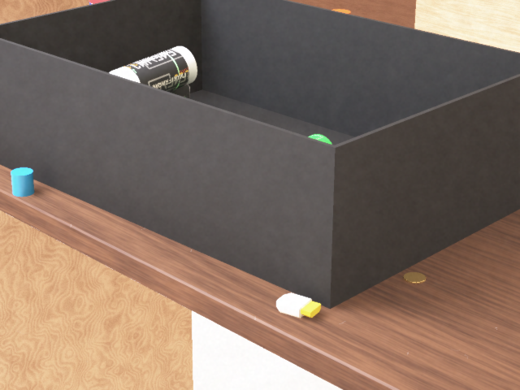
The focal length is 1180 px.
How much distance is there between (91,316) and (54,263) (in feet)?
0.484

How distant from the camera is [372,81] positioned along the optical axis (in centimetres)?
156.1

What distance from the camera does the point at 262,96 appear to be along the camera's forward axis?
171.5 cm

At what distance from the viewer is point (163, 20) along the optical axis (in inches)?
67.11

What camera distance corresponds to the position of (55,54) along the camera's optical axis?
1.578 m

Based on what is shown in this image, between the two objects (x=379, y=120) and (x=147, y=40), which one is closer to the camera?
(x=379, y=120)

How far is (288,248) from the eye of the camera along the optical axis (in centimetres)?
118.0

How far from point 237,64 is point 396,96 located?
0.292 metres

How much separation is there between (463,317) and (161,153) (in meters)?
0.371

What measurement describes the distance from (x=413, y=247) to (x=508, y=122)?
0.193 meters

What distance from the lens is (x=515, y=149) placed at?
4.414 feet

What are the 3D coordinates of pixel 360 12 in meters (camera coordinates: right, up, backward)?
(0.408, 0.741, -4.778)

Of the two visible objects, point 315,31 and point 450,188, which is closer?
point 450,188

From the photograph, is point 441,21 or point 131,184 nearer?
point 131,184

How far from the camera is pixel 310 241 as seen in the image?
115.4cm

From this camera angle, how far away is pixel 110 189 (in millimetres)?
1363

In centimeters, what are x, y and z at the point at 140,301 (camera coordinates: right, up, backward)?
(-22.2, -19.7, -218.0)
